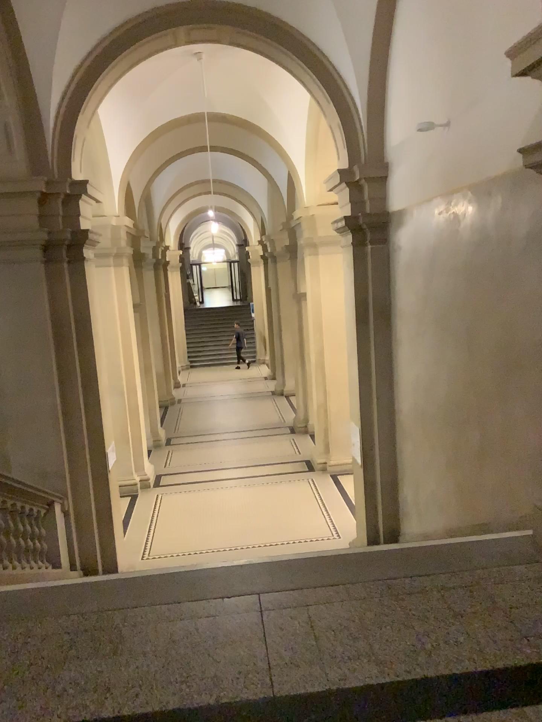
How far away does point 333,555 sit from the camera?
120 inches

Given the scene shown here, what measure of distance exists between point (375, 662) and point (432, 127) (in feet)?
12.2

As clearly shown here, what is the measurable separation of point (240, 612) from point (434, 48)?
3997mm

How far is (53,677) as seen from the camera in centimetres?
229

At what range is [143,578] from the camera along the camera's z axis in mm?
2984

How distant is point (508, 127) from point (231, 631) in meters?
3.21

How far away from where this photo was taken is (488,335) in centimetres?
411

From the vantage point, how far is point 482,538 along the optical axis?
125 inches

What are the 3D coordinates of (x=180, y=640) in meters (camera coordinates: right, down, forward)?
(-0.37, 1.15, 2.46)

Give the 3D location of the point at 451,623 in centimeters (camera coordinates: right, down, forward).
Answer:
(73, 108, 245)

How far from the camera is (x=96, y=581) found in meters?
2.96

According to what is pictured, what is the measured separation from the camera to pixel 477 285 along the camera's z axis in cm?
421

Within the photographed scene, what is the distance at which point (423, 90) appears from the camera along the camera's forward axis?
4.52m

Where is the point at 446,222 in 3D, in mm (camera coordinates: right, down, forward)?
(1338, -1048, 4629)

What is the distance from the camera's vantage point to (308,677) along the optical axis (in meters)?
2.20

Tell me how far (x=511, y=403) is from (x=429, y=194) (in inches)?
70.3

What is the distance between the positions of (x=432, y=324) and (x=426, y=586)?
267 centimetres
